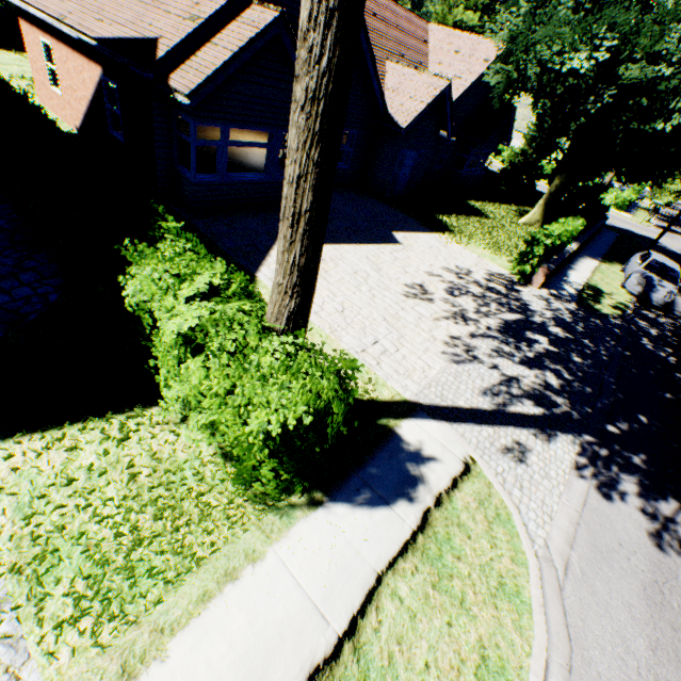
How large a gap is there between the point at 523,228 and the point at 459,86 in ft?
28.9

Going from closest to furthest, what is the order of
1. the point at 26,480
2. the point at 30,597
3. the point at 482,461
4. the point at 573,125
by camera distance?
the point at 30,597 < the point at 26,480 < the point at 482,461 < the point at 573,125

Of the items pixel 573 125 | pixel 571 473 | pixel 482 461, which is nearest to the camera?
pixel 482 461

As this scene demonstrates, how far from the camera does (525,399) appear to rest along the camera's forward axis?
315 inches

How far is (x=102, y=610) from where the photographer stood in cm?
352

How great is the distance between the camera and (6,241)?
24.5 feet

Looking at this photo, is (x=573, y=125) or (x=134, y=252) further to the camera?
(x=573, y=125)

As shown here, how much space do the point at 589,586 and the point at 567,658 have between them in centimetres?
120

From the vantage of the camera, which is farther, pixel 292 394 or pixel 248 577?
pixel 248 577

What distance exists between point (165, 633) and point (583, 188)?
3352 centimetres

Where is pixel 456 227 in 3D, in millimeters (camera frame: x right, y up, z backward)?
(5814, 5654, -17024)

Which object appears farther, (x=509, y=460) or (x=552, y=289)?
(x=552, y=289)

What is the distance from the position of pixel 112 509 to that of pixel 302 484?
2.41 meters

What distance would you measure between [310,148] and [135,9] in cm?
1138

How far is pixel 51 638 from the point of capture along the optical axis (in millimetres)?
3328

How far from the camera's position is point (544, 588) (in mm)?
4892

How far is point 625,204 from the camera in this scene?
3707 cm

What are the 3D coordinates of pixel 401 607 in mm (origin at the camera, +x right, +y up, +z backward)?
(747, -3280, -4189)

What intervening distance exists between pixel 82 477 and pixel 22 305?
155 inches

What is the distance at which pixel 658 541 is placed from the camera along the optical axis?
602cm

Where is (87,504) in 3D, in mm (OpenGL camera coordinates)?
(-3082, -2002, -4174)

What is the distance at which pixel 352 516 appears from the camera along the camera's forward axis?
16.0ft

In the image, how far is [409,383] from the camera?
24.5ft
